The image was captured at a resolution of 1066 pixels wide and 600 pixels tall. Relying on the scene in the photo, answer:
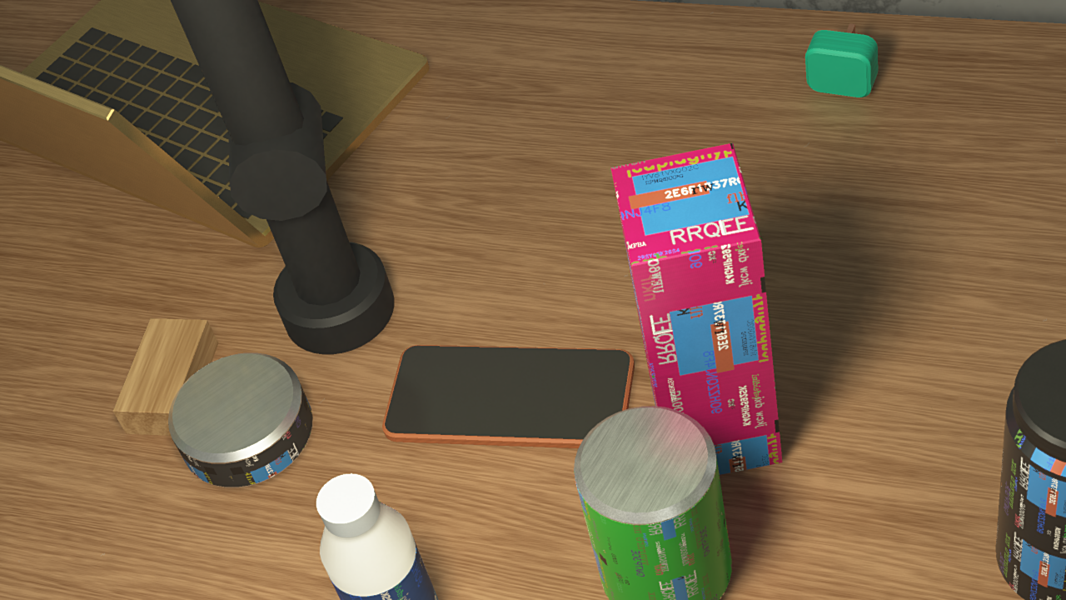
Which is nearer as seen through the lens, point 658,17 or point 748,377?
point 748,377

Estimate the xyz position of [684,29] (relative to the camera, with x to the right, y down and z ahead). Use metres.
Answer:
(0.113, -0.201, 1.244)

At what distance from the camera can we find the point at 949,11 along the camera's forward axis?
1.353 meters

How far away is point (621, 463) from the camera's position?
2.829 feet

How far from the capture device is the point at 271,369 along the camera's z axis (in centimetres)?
104.5

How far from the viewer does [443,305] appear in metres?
1.104

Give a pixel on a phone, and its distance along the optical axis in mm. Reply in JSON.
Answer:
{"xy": [505, 394], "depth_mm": 1036}

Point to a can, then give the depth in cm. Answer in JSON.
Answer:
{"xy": [241, 420], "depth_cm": 102.3}

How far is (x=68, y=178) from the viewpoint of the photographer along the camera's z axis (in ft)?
4.102

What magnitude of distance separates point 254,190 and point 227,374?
0.437 ft

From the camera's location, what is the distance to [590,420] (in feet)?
3.319

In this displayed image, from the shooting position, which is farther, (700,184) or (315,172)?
(315,172)

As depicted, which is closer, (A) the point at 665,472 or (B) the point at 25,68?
(A) the point at 665,472

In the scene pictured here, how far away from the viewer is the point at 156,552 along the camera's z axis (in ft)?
3.318

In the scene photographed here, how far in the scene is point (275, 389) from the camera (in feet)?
3.393

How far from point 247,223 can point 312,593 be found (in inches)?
11.24

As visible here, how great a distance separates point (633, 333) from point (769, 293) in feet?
0.297

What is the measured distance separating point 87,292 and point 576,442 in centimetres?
38.6

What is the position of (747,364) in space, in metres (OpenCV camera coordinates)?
(0.116, 0.035, 0.906)
